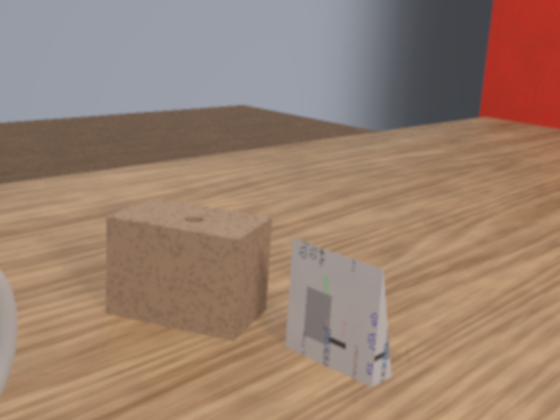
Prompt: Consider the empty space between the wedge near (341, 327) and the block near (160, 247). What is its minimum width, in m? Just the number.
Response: 0.027

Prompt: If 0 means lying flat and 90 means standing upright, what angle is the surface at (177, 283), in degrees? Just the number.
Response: 90

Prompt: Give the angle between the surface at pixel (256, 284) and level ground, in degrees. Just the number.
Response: 90

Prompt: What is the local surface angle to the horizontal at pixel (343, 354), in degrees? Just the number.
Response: 90

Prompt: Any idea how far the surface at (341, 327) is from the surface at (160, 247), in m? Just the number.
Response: 0.109

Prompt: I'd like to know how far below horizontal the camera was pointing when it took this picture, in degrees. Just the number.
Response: 15

